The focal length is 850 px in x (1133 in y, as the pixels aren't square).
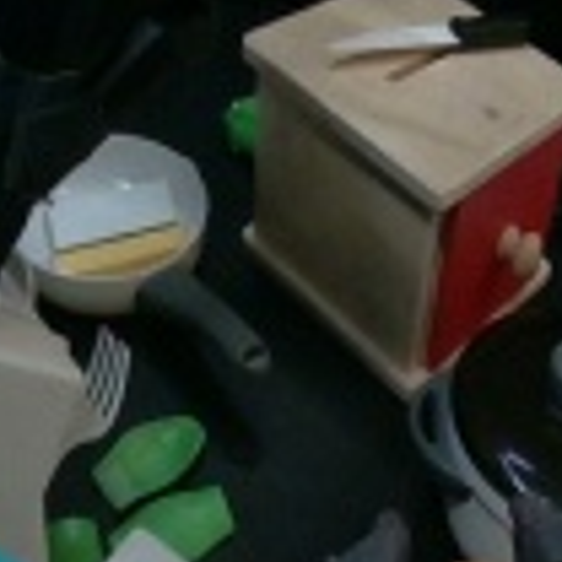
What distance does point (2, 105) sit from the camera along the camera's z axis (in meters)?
0.291

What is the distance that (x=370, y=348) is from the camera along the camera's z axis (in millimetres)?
512

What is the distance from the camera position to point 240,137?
0.641 m

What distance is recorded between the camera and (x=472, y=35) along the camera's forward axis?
1.729ft

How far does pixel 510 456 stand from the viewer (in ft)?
1.260
